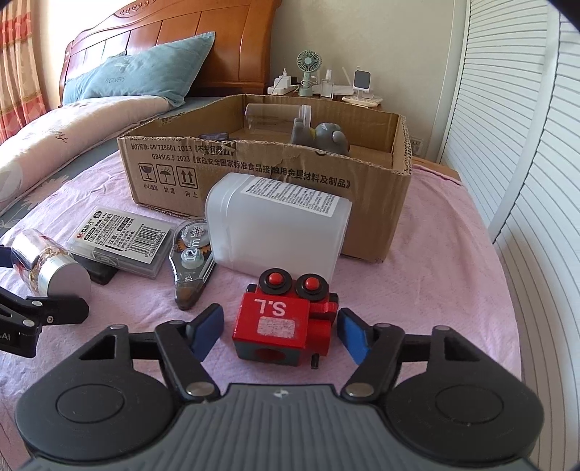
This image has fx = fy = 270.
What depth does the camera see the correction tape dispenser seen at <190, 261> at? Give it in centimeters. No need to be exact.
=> 19 centimetres from the camera.
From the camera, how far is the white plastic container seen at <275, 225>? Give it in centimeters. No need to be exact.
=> Maybe 15 centimetres.
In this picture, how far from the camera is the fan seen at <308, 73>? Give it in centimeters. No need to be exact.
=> 94 centimetres, roughly.
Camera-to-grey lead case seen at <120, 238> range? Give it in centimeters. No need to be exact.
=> I'd say 19 centimetres.
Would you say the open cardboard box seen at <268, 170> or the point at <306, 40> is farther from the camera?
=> The point at <306, 40> is deeper.
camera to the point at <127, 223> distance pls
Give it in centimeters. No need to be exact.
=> That's 20 centimetres.
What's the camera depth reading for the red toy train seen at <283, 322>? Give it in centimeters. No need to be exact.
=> I'd say 13 centimetres.
